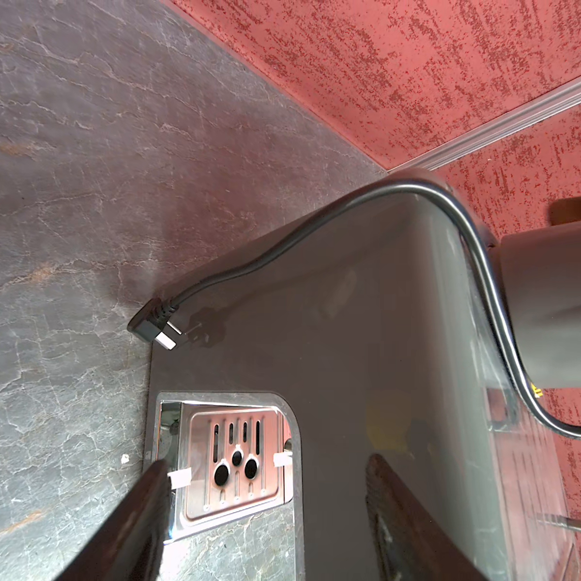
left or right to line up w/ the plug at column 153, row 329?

left

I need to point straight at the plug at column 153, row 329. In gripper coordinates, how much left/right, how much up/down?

left by 8.7 centimeters, down by 5.1 centimeters

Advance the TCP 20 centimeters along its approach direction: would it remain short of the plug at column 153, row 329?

no

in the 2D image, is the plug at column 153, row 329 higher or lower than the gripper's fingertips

higher

